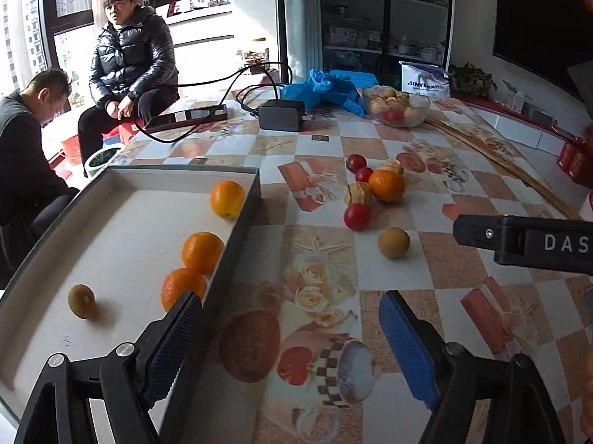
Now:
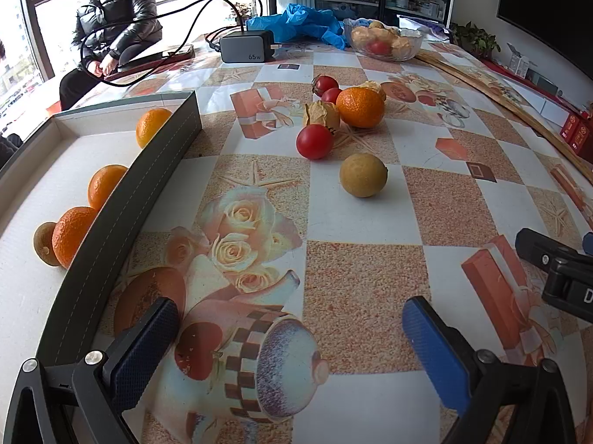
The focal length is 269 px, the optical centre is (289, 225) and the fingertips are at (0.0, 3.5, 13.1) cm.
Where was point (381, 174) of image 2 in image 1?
[405, 241]
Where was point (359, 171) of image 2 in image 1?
[391, 241]
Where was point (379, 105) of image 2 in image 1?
[401, 184]
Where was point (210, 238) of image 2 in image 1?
[292, 289]
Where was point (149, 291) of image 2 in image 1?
[249, 327]
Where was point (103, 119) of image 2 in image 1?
[164, 179]
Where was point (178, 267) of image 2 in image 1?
[271, 310]
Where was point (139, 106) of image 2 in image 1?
[203, 174]
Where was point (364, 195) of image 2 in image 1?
[394, 256]
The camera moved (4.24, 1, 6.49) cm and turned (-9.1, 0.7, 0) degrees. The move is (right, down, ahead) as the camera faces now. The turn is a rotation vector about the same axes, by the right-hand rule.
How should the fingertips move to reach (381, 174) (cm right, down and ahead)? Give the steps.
In image 1: (405, 241)
Lens distortion: too large to triangulate
Depth: about 14.2 cm
Right of the camera: about 5.1 cm
Down from the camera: about -2.8 cm
From the fingertips = (right, down, depth) - fingertips = (5.1, -2.8, 14.2) - (0.0, 3.5, 13.1) = (5.1, -6.3, 1.1) cm
Between the fingers? no
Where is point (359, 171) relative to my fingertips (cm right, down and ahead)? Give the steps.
In image 1: (391, 241)
Lens distortion: too large to triangulate
Depth: about 14.2 cm
Right of the camera: about 3.8 cm
Down from the camera: about -3.0 cm
From the fingertips = (right, down, depth) - fingertips = (3.8, -3.0, 14.2) - (0.0, 3.5, 13.1) = (3.8, -6.5, 1.1) cm
Between the fingers? no
